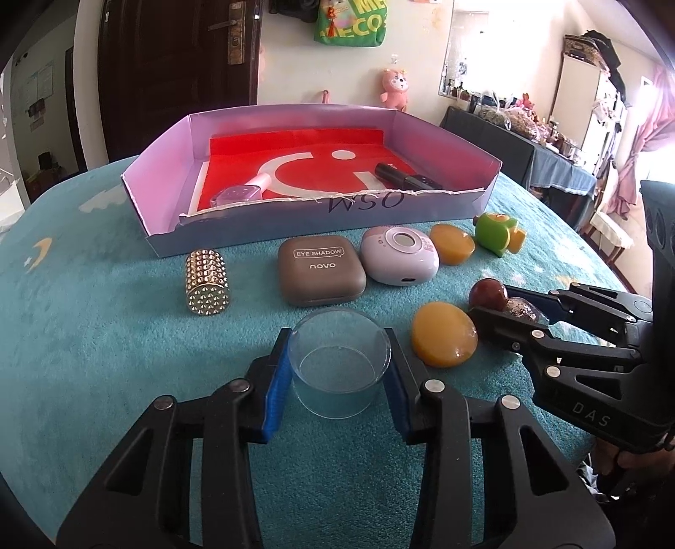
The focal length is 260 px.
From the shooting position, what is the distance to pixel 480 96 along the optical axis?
115.3cm

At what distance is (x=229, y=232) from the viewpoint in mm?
160

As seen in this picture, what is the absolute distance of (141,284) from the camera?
0.14m

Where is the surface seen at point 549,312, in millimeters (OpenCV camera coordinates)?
(135, 27, 120)

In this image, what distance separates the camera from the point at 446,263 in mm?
182

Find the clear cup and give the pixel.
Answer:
[340, 359]

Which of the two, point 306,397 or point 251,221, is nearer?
point 306,397

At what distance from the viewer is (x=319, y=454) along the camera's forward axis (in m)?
0.09

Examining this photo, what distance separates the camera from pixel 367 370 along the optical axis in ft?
0.28

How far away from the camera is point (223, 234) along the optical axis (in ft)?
0.52

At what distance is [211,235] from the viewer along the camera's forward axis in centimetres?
15.6

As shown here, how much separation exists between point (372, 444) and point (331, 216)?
0.462ft

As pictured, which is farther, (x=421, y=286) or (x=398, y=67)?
(x=398, y=67)

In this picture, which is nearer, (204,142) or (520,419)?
(520,419)

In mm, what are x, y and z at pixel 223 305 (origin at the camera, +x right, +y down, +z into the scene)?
(-61, 19, 132)

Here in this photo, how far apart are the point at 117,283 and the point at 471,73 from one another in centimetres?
186.2

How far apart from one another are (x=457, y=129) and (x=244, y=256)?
1527 millimetres

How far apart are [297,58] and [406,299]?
126.8 centimetres
